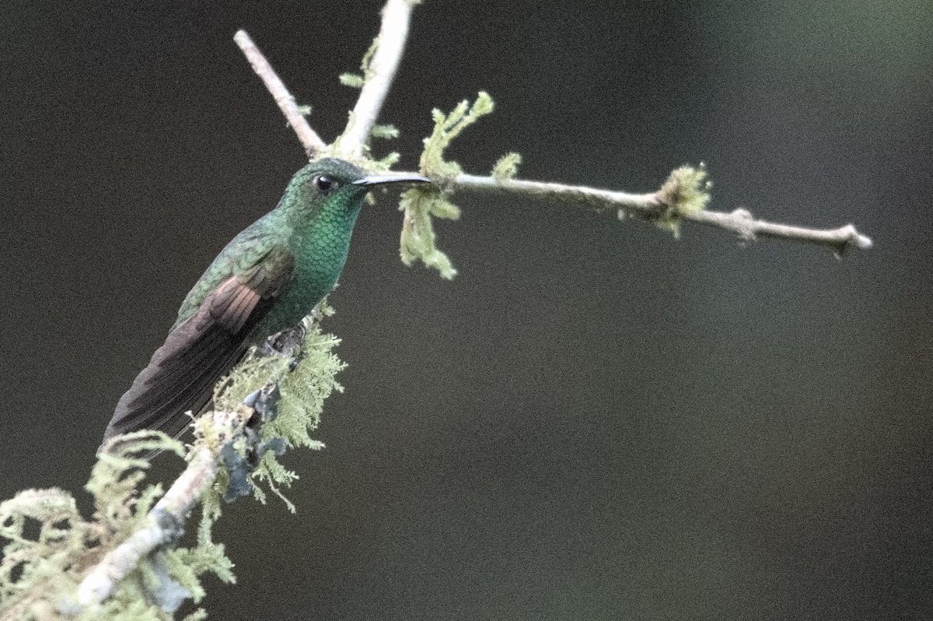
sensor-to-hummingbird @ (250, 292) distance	37 centimeters
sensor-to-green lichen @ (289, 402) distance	37 centimeters
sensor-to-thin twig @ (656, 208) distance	32 centimeters
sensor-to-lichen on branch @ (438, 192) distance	37 centimeters
